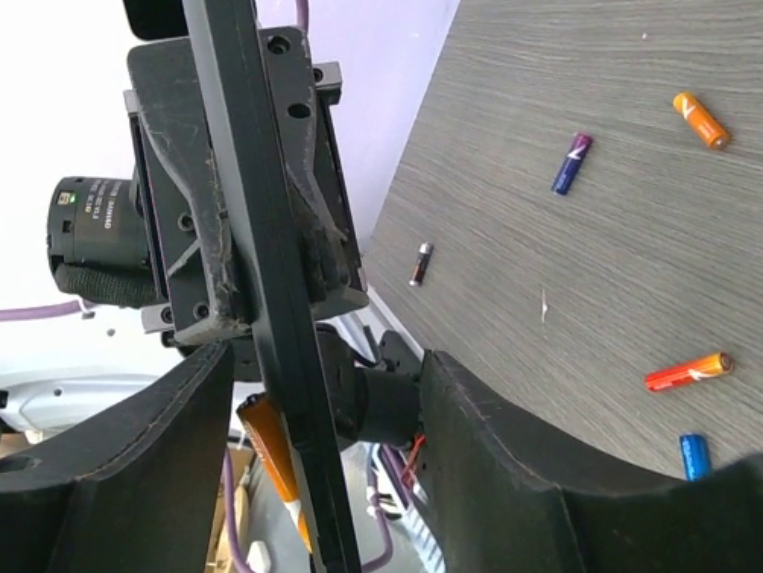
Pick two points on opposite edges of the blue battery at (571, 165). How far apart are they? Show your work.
True span ≈ 4.3 cm
Opposite edges: (559, 194), (585, 134)
Span in pixels = √((585 − 559)² + (194 − 134)²) = 65 px
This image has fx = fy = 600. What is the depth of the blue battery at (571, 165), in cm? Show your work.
Distance = focal length × true span ÷ span in pixels = 600 × 4.3 ÷ 65 = 39.7 cm
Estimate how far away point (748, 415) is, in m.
0.272
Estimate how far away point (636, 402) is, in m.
0.329
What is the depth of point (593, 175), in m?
0.395
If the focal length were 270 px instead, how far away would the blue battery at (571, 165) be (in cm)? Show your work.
Distance = focal length × true span ÷ span in pixels = 270 × 4.3 ÷ 65 = 17.9 cm
